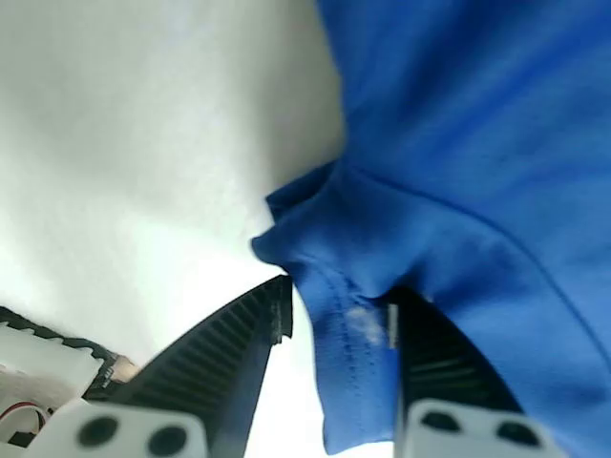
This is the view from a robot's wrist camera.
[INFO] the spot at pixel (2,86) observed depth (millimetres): 97
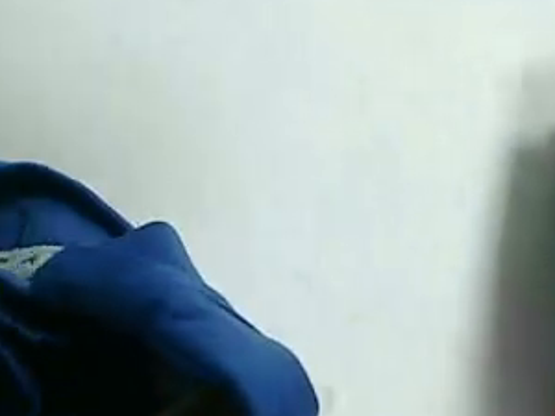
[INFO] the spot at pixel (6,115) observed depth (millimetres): 291
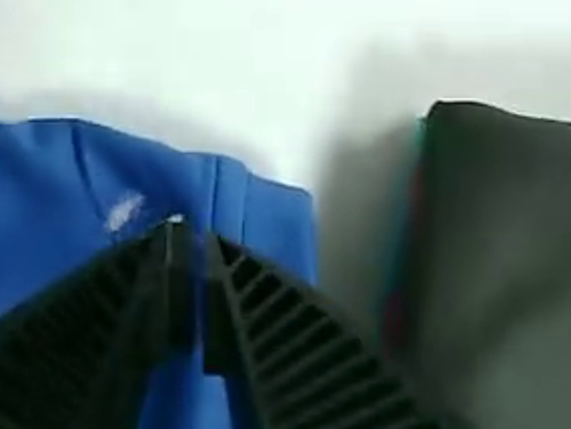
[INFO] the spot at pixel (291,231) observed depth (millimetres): 231
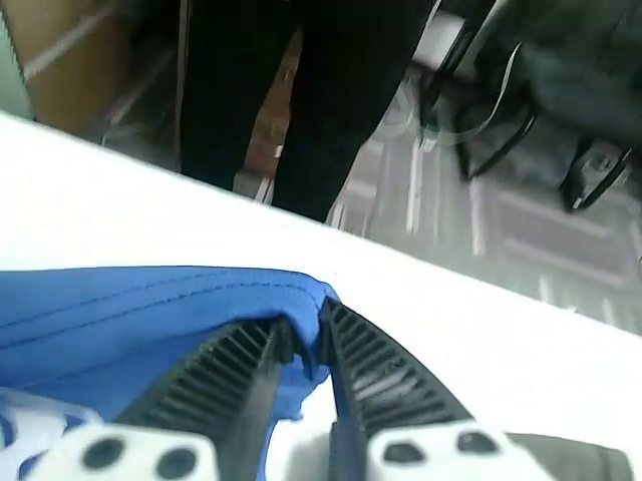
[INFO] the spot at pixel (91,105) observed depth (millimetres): 1306
